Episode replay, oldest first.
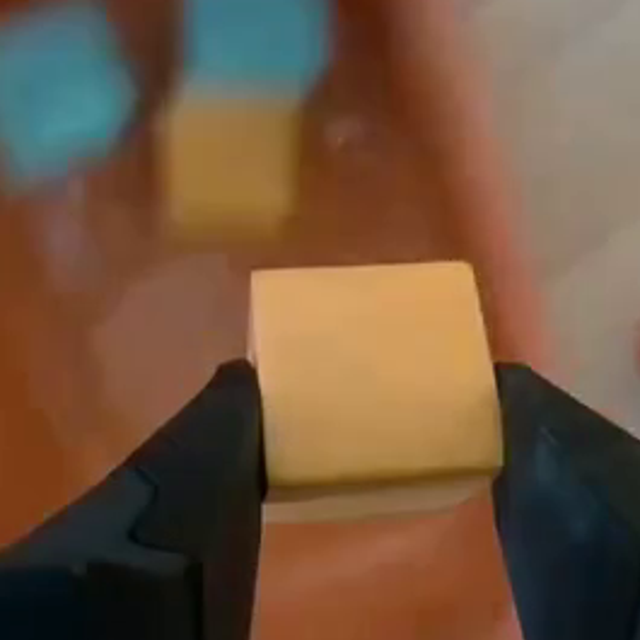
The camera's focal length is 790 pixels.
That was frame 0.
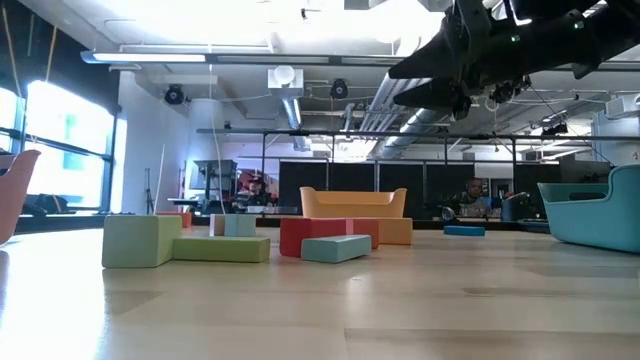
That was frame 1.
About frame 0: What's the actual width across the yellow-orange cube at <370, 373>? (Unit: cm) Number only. 3.0
